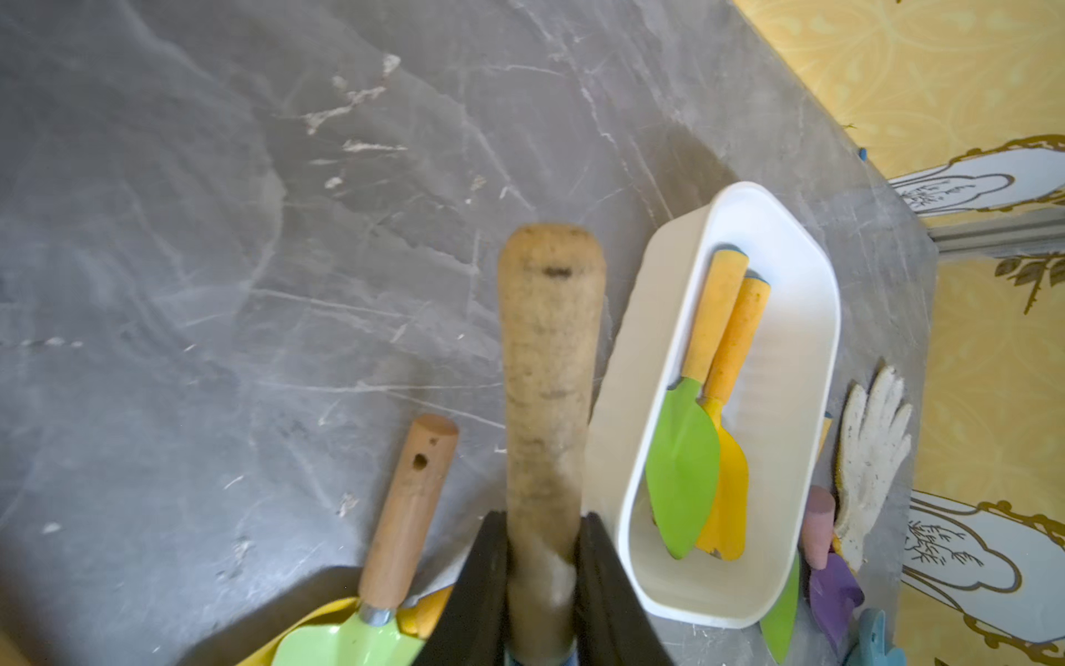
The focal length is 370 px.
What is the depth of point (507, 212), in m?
0.227
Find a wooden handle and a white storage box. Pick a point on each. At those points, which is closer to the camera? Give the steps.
Wooden handle: pixel (427, 454), depth ≈ 16.6 cm
White storage box: pixel (700, 588), depth ≈ 22.9 cm
Comparison: 16.6 < 22.9
Closer to the camera: wooden handle
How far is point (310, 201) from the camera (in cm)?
17.8
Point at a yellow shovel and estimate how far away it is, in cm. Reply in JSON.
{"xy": [723, 537], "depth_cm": 25.6}
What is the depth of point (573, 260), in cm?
6.6
